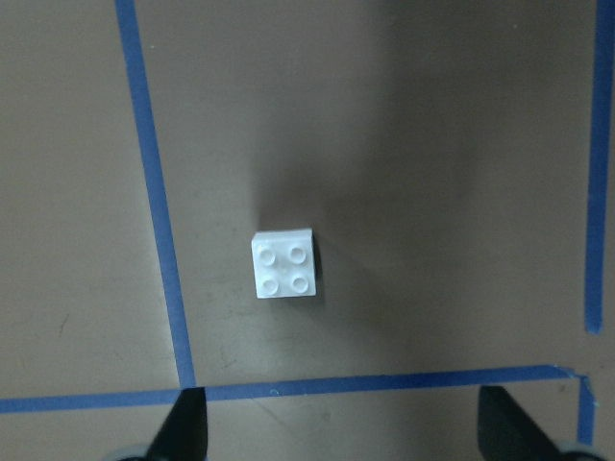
Q1. Could you estimate how far the block is from the camera?
A1. 23.4cm

